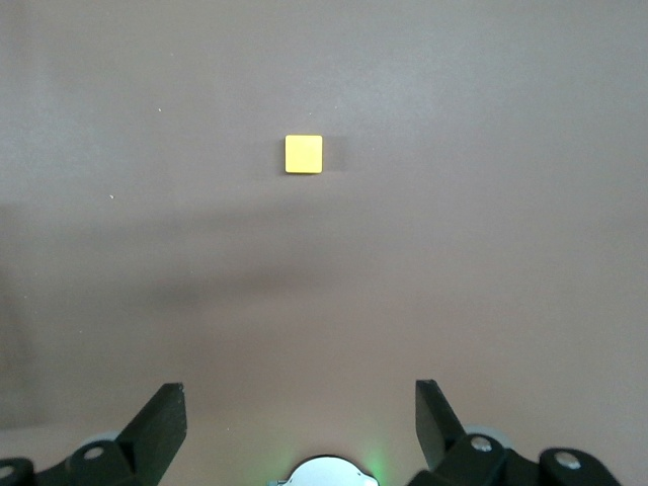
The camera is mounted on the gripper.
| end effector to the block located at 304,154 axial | 41 centimetres |
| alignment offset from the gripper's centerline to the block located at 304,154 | 2 centimetres to the left and 14 centimetres up |
